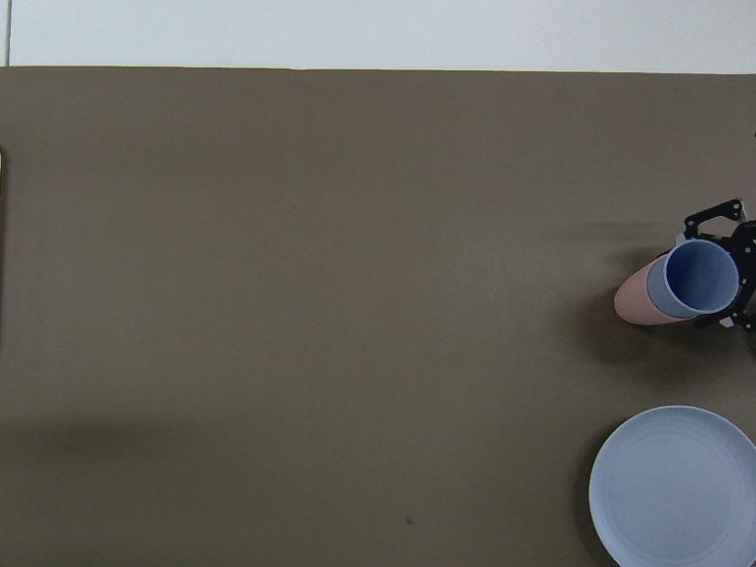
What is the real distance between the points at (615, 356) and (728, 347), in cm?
14.3
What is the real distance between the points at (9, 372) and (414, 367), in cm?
51.5
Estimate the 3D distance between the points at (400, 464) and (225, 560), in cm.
24.9
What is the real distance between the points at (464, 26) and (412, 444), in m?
0.57
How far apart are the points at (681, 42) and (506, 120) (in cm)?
26.9
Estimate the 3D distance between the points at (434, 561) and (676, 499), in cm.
30.9
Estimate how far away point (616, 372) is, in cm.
85.0
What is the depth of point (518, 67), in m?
0.90
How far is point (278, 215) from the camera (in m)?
0.88
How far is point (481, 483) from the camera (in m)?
0.84
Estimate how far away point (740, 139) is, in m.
0.89
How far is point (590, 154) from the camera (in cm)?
88.6
